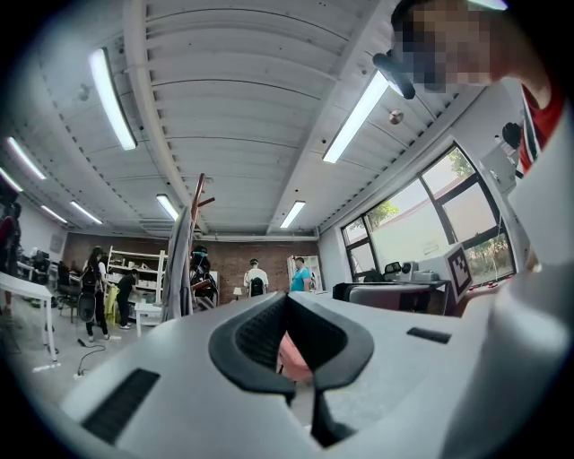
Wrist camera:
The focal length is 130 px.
Does the camera see pixel (377, 128) from a shorter distance than the garment at pixel (178, 270)? Answer yes or no.
=> no
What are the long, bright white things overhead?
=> Ceiling lights.
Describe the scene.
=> A wide fisheye view shows a large indoor workspace with a white ceiling, long lights and a brick wall at the back. Several people stand around the room, and one person leans in close at the upper right. There are white tables, shelves on the left and dark-framed windows on the right.
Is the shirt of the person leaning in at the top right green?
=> No, it's red.
